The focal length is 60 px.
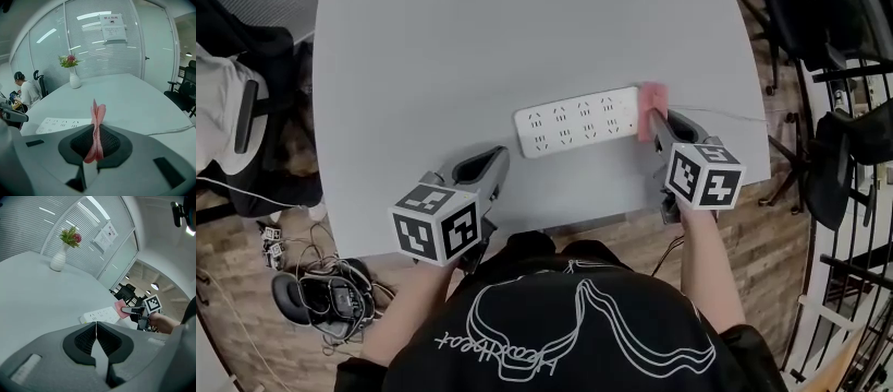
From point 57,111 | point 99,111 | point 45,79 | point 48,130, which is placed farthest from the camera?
point 45,79

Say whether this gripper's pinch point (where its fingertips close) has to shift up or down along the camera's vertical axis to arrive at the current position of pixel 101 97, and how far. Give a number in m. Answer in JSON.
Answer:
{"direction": "up", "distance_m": 0.054}

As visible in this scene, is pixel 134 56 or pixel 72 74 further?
pixel 134 56

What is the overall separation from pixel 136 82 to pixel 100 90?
317 mm

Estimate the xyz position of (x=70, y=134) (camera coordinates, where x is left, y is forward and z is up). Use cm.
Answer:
(3.5, 6.4, -4.8)

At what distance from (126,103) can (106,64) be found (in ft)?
2.502

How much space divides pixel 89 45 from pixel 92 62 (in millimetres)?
254

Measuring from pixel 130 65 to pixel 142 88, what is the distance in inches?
25.68

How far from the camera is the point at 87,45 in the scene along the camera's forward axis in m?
0.664

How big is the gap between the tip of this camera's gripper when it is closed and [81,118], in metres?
0.122

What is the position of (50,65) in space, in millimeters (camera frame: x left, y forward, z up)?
(908, 843, 620)

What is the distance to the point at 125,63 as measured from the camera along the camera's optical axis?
74.8 centimetres

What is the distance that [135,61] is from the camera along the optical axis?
710mm

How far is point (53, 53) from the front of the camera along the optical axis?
2.360ft

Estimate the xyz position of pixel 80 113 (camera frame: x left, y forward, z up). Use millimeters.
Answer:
(72, 237, -66)

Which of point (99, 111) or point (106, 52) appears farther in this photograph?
point (106, 52)

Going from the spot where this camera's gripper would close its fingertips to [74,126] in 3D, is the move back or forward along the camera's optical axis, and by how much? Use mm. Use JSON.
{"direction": "forward", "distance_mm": 44}

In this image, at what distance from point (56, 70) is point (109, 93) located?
1128mm

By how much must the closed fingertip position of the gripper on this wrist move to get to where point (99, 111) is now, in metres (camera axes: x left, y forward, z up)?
(-0.009, 0.000, 0.024)

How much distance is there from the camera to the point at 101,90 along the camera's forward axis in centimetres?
40.1

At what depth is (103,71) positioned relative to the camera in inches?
33.18

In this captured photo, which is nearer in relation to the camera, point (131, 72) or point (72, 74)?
point (72, 74)

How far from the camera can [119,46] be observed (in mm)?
635

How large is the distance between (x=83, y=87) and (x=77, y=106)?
27.5 centimetres

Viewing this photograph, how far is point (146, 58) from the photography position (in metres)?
0.691

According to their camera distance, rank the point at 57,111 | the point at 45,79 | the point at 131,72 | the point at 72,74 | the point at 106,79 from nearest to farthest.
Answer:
the point at 57,111 < the point at 72,74 < the point at 106,79 < the point at 131,72 < the point at 45,79

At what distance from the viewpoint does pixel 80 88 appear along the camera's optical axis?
0.507 metres
